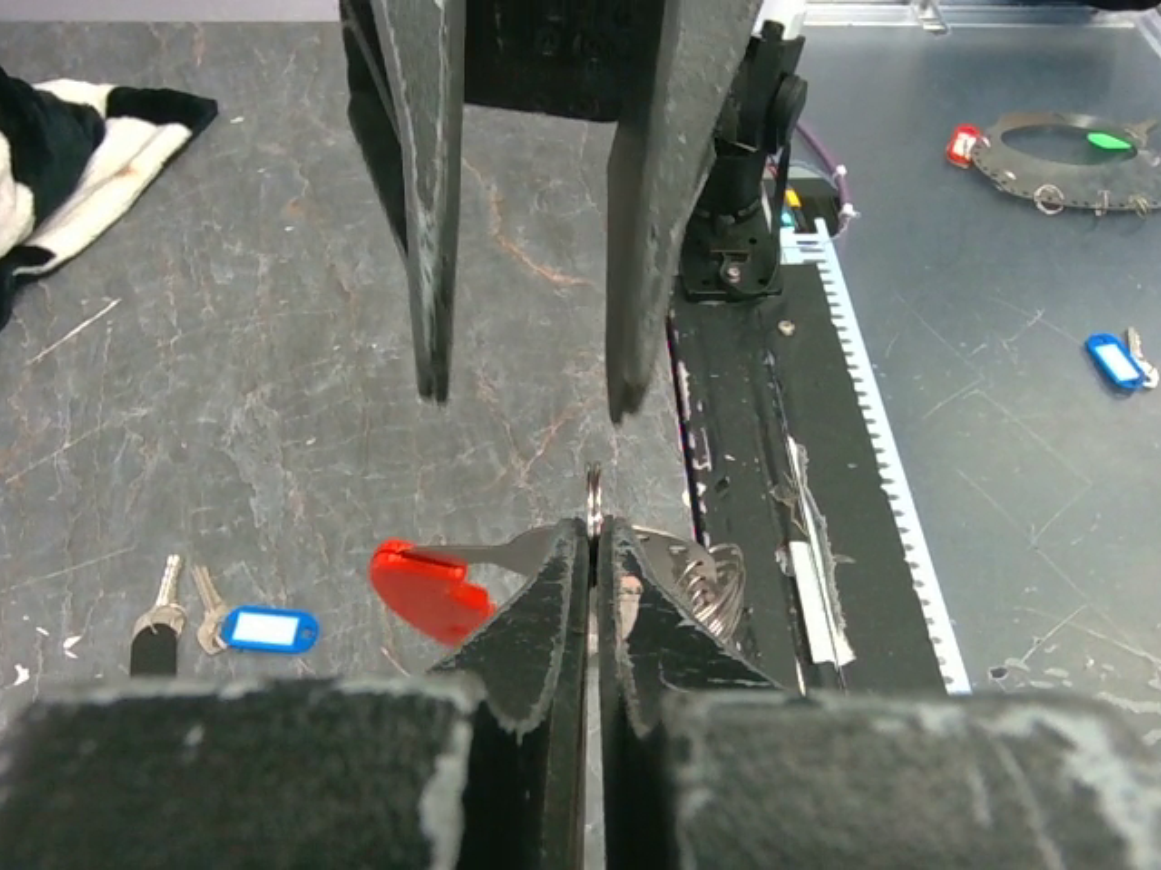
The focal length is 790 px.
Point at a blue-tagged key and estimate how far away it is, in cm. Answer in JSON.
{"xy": [262, 629], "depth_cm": 40.0}
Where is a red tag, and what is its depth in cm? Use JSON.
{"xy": [967, 135], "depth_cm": 64.8}
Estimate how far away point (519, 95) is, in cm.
17.4
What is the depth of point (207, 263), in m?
0.546
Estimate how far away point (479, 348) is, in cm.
51.4
